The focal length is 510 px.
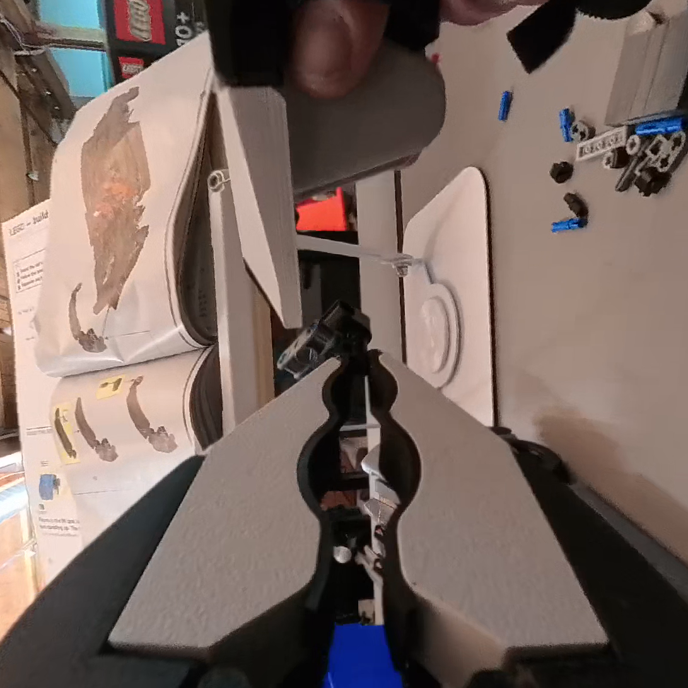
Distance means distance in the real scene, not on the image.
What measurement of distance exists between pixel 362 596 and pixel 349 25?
1239mm

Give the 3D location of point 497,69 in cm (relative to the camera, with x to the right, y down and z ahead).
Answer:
(9.9, -16.8, 34.6)

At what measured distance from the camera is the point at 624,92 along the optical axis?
0.23m

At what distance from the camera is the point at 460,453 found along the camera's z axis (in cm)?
9.2

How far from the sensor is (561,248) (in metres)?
0.28

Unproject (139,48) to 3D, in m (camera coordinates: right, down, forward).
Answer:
(-0.173, -0.244, 0.484)

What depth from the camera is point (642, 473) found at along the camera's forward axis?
0.707 ft

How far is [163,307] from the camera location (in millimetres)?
341

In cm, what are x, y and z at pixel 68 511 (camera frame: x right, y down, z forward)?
(-25.0, 15.9, 45.6)

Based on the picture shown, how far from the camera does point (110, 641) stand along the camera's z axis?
0.06 m

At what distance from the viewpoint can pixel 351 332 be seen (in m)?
0.15

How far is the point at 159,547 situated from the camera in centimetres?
7.4

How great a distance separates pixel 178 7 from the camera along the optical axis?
496 millimetres
